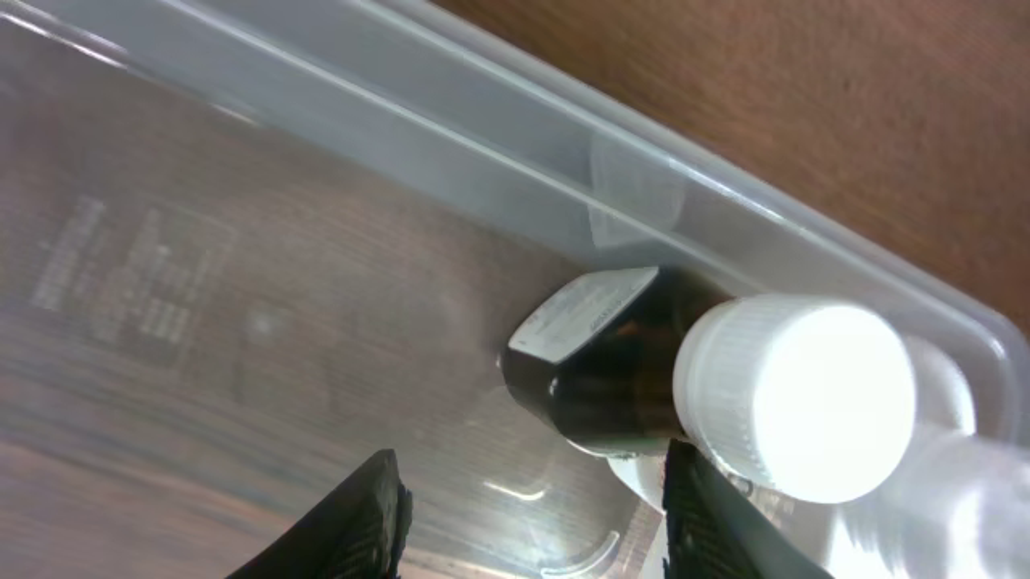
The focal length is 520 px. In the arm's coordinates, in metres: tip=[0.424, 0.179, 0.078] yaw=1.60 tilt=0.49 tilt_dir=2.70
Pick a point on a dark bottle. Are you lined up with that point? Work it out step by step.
Dark bottle: at (588, 361)
Where the gripper would land: (451, 392)
Error right in the picture ≈ 0.022 m
Error up in the picture ≈ 0.018 m
Picture right, in the arm's axes = (cos(yaw), sin(yaw)) = (cos(1.60), sin(1.60)) = (-0.029, 1.000)
Picture up, in the arm's axes = (-sin(yaw), cos(yaw)) = (-1.000, -0.029)
Move = error right × picture right + error up × picture up = 0.022 × (-0.029, 1.000) + 0.018 × (-1.000, -0.029) = (-0.019, 0.021) m
New position = tip + move = (0.424, 0.179) + (-0.019, 0.021) = (0.405, 0.200) m
Length of the move = √((-0.019)² + 0.021²) = 0.028 m
Lined up (within 0.02 m)? 0.028 ≥ 0.02, so no
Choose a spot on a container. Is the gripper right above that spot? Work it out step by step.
Container: at (348, 110)
Where the gripper would land: (451, 392)
Error right in the picture ≈ -0.034 m
Error up in the picture ≈ 0.093 m
Picture right, in the arm's axes = (cos(yaw), sin(yaw)) = (cos(1.60), sin(1.60)) = (-0.029, 1.000)
Picture up, in the arm's axes = (-sin(yaw), cos(yaw)) = (-1.000, -0.029)
Move = error right × picture right + error up × picture up = -0.034 × (-0.029, 1.000) + 0.093 × (-1.000, -0.029) = (-0.092, -0.037) m
New position = tip + move = (0.424, 0.179) + (-0.092, -0.037) = (0.332, 0.142) m
Length of the move = √((-0.092)² + (-0.037)²) = 0.099 m
Lined up (within 0.02 m)? 0.099 ≥ 0.02, so no
